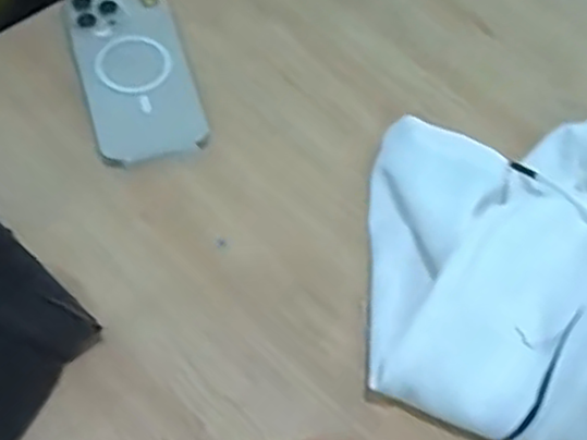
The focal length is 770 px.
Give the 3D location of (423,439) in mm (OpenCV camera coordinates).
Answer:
(77, 129, 459)

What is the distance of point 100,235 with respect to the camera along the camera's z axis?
0.51 metres

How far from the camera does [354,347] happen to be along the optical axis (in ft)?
1.60

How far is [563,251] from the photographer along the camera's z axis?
476mm

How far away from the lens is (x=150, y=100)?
554mm

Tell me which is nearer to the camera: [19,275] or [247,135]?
[19,275]

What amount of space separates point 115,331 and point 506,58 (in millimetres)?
376

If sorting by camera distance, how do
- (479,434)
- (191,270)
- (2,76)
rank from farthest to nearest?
(2,76) → (191,270) → (479,434)

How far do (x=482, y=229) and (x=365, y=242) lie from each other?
8.2cm

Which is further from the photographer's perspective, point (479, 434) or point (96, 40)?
point (96, 40)

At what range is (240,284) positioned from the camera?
0.50 metres

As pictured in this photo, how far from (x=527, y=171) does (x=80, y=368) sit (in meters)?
0.32

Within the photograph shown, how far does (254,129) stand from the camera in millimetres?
558

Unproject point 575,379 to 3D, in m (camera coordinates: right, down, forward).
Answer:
(0.159, 0.090, 0.435)

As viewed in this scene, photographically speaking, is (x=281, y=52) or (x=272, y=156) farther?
(x=281, y=52)

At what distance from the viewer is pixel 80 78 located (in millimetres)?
553

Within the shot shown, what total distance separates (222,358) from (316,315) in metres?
0.07

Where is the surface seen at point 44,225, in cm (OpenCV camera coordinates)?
(-16.3, 0.4, 51.1)

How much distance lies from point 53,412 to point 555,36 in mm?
480

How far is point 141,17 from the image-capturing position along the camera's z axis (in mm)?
586

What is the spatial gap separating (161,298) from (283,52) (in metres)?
0.23

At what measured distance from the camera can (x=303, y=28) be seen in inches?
24.39

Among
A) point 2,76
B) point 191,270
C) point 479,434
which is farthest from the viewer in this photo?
point 2,76
